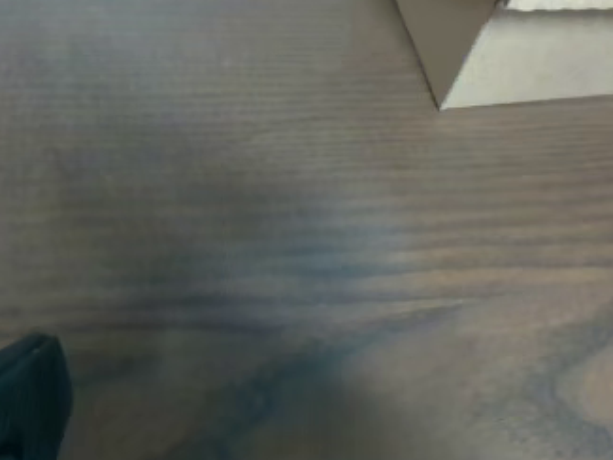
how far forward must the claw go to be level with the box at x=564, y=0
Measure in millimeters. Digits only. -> 137
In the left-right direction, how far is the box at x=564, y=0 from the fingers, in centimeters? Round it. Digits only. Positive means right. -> 7
